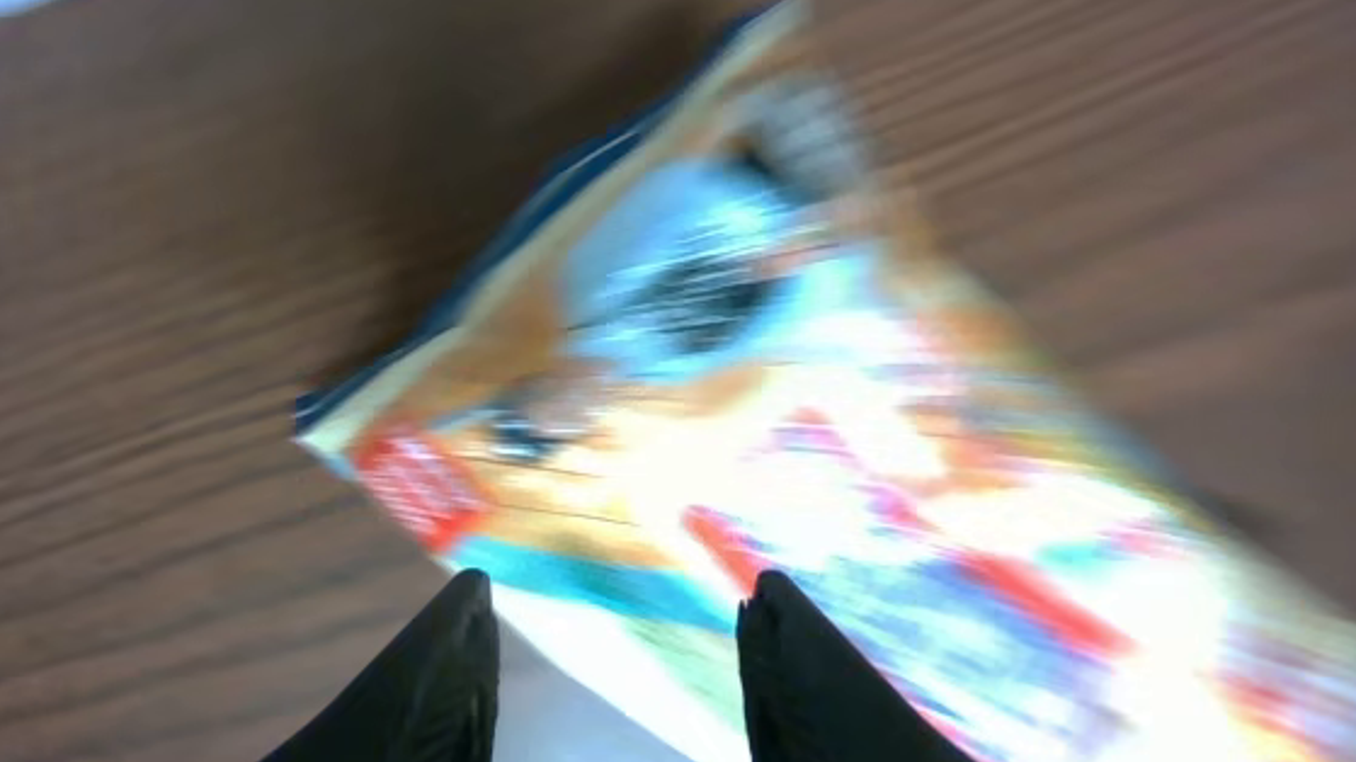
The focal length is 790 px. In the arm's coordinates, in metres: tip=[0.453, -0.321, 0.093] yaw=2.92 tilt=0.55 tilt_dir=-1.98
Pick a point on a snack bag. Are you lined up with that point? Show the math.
Snack bag: pixel (711, 394)
Spot straight below the gripper: (571, 534)
Offset right in the image ≈ 0.028 m
Offset up in the image ≈ 0.028 m
Image right, in the arm's axes = (cos(yaw), sin(yaw)) = (cos(2.92), sin(2.92)) = (-0.976, 0.220)
Image up, in the arm's axes = (-sin(yaw), cos(yaw)) = (-0.220, -0.976)
Move = offset right × image right + offset up × image up = 0.028 × (-0.976, 0.220) + 0.028 × (-0.220, -0.976) = (-0.033, -0.021) m
Goal = tip + move = (0.453, -0.321) + (-0.033, -0.021) = (0.420, -0.342) m
Length of the move = √((-0.033)² + (-0.021)²) = 0.039 m
Lined up (within 0.02 m)? 0.039 ≥ 0.02, so no
